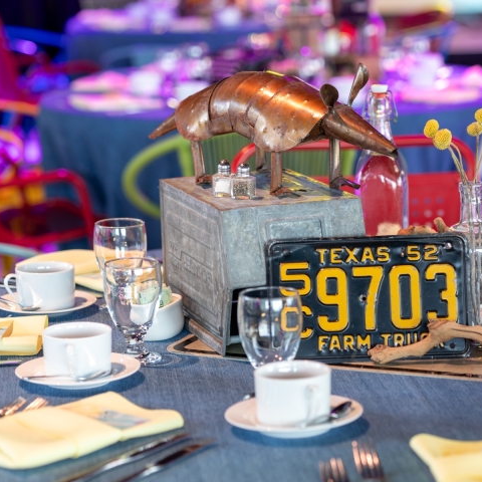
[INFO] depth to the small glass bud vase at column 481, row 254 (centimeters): 196
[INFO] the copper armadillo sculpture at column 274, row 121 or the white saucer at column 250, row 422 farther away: copper armadillo sculpture
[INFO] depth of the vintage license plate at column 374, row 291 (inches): 76
